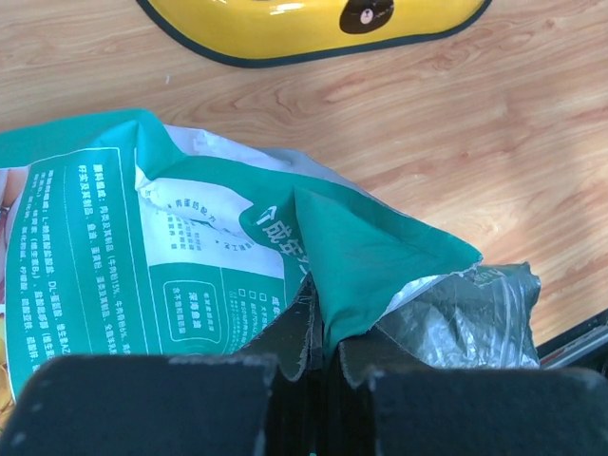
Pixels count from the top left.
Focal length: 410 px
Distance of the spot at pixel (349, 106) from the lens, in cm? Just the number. 40
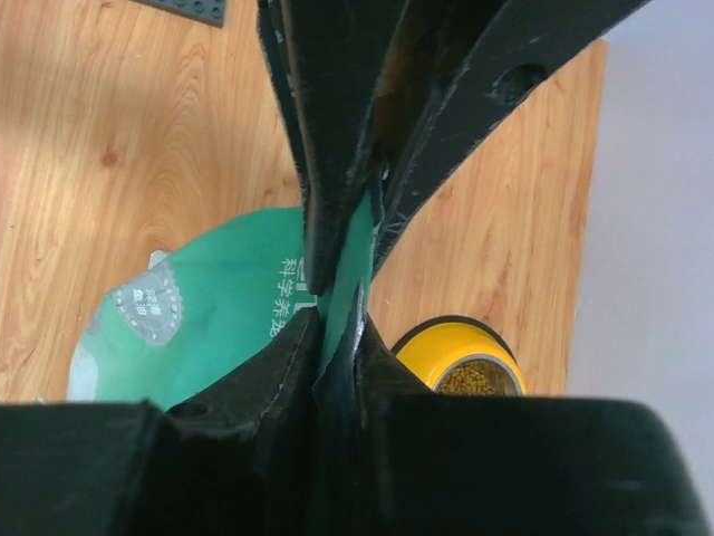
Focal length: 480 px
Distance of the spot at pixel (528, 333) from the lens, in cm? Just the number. 62
